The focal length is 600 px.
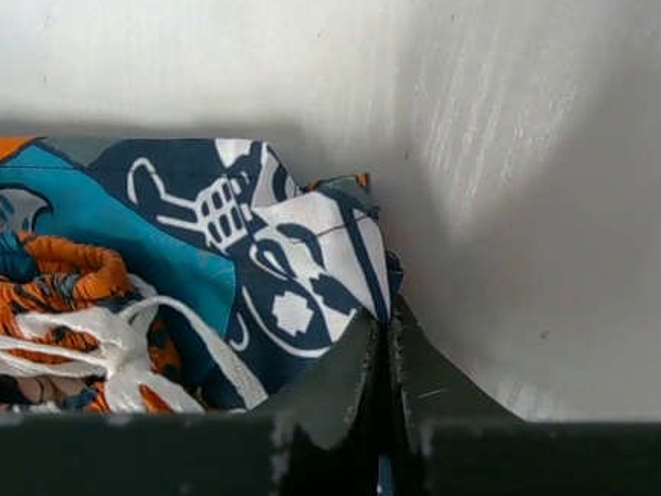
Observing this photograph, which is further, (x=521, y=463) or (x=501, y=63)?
(x=501, y=63)

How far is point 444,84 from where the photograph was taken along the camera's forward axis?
0.452ft

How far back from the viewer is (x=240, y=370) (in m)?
0.16

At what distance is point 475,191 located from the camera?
5.46 inches

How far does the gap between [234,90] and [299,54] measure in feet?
0.08

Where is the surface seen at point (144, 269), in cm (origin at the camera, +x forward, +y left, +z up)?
(18.2, 5.6, -0.7)

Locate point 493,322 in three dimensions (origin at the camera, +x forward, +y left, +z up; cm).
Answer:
(14.3, -4.0, -1.9)

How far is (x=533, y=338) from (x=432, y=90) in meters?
0.06

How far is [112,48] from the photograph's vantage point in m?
0.20

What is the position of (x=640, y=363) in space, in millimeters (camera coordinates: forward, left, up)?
(126, -69, -26)

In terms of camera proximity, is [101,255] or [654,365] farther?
[101,255]

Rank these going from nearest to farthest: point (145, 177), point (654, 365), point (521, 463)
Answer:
point (521, 463), point (654, 365), point (145, 177)

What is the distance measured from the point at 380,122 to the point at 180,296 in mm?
77

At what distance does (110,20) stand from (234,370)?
0.12 metres

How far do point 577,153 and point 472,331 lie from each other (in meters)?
0.05

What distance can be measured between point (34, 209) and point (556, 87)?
16.4 cm

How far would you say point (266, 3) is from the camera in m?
0.16

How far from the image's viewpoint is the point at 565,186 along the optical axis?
12.7cm

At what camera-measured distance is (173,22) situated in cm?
18.1

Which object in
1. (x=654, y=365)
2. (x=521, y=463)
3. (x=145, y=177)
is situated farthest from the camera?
(x=145, y=177)

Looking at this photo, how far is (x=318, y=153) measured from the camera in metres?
0.16

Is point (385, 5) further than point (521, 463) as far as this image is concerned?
Yes

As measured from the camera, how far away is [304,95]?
0.526 feet
